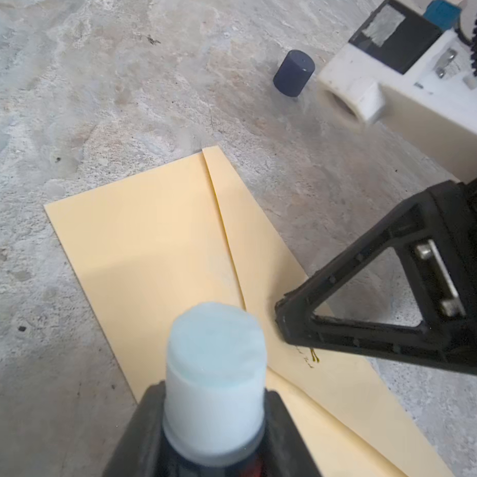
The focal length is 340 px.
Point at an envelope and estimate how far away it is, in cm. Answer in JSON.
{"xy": [169, 238], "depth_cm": 17.7}
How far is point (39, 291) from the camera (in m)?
0.144
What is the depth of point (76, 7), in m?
0.252
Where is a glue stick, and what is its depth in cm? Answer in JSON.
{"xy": [217, 349], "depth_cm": 7.5}
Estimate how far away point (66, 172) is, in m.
0.178
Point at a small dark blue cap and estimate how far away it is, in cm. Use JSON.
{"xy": [295, 71], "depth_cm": 27.2}
